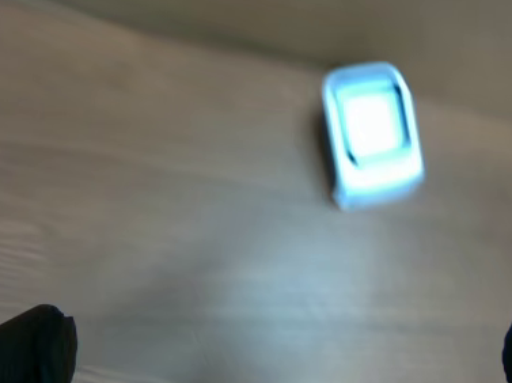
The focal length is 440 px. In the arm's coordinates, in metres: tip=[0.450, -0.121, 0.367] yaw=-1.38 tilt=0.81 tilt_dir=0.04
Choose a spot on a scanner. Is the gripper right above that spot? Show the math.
Scanner: pixel (372, 135)
Spot straight below the gripper: (219, 334)
Error right in the image ≈ 0.142 m
Error up in the image ≈ 0.192 m
Image right, in the arm's axes = (cos(yaw), sin(yaw)) = (cos(-1.38), sin(-1.38)) = (0.190, -0.982)
Image up, in the arm's axes = (-sin(yaw), cos(yaw)) = (0.982, 0.190)
Move = error right × image right + error up × image up = 0.142 × (0.190, -0.982) + 0.192 × (0.982, 0.190) = (0.216, -0.103) m
Target = tip + move = (0.450, -0.121) + (0.216, -0.103) = (0.666, -0.224) m
Length of the move = √(0.216² + (-0.103)²) = 0.239 m
Lined up (within 0.02 m)? 0.239 ≥ 0.02, so no
